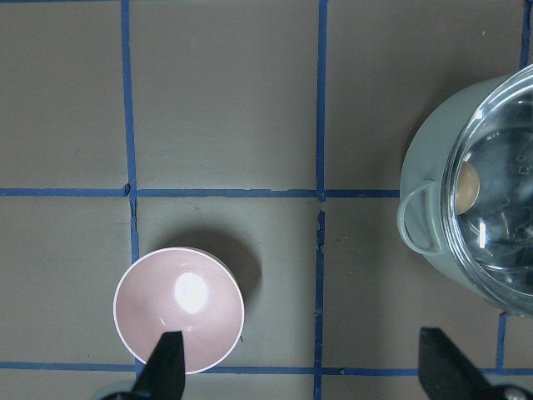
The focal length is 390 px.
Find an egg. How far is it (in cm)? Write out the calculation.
Position in the image: (467, 191)
Edge pixels: (462, 213), (472, 165)
Span in the image = √((472 − 462)² + (213 − 165)²) = 49 px
Real span ≈ 5.2 cm
Depth = focal length × real span ÷ span in the image = 390 × 5.2 ÷ 49 = 41.4 cm
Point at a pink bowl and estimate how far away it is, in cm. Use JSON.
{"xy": [181, 289], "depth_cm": 49.9}
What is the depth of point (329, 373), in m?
0.515
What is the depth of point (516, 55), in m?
0.464
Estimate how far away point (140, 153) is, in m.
0.488
